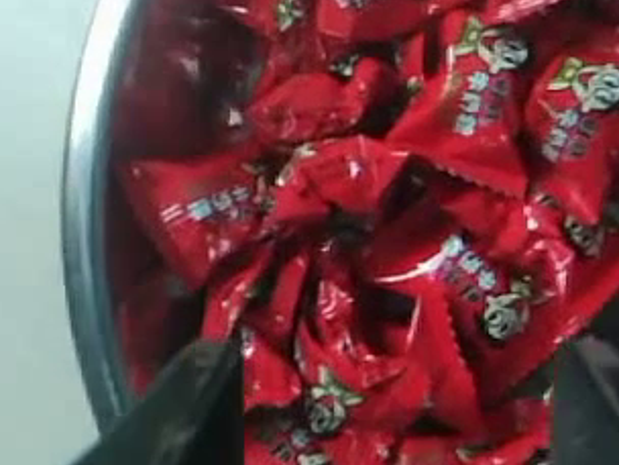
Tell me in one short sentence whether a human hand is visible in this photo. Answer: No, there is no human hand visible.
Is point column 320, row 260 less than 27 centimetres from the camera? Yes or no? Answer: Yes
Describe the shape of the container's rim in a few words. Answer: Curved, like part of a circle
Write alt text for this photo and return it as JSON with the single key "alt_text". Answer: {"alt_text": "Close-up of many shiny red wrapped candies with cartoon faces printed on them, piled in a metal container with a silver rim, with dark gripper fingers at the bottom corners."}
